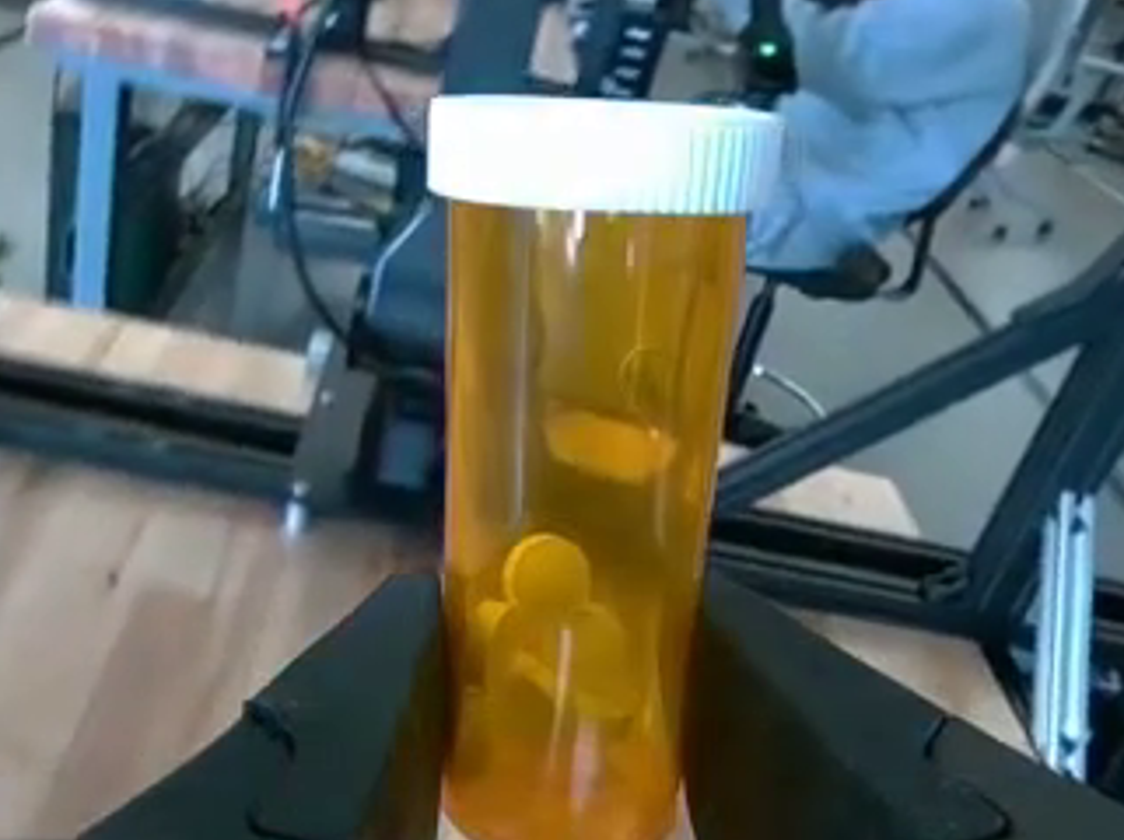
Query: What is the real-world size of the white ribbed cap located at x=523, y=152 at its longest?
(A) 1.1 in
(B) 0.6 in
(C) 1.9 in
(D) 3.5 in
Result: (A)
Query: How far back from the lens is the white ribbed cap located at x=523, y=152?
(A) 3.3 in
(B) 15.9 in
(C) 1.5 in
(D) 7.3 in
Result: (A)
